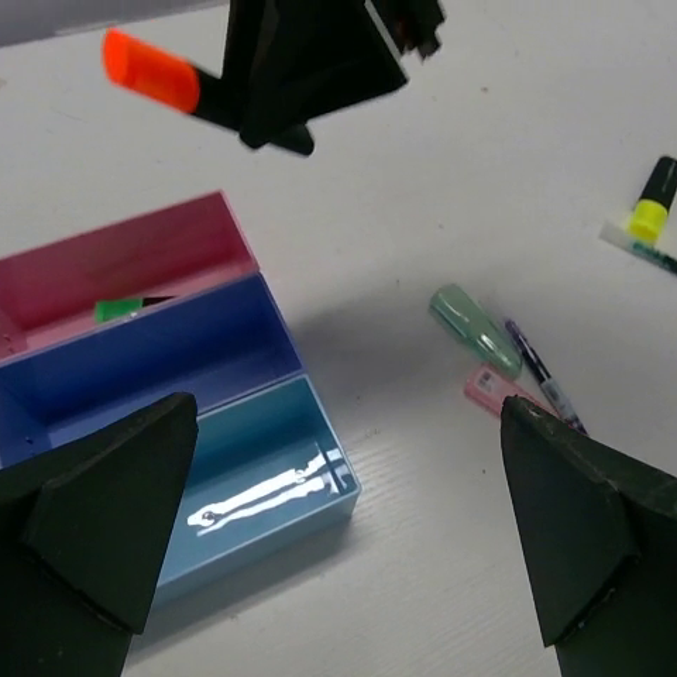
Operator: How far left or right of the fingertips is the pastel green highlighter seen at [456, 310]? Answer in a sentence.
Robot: I'd say 7.1 cm right.
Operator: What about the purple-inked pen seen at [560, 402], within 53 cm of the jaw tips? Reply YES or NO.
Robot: YES
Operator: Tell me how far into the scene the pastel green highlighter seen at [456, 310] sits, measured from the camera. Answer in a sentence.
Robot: Its depth is about 41.4 cm.
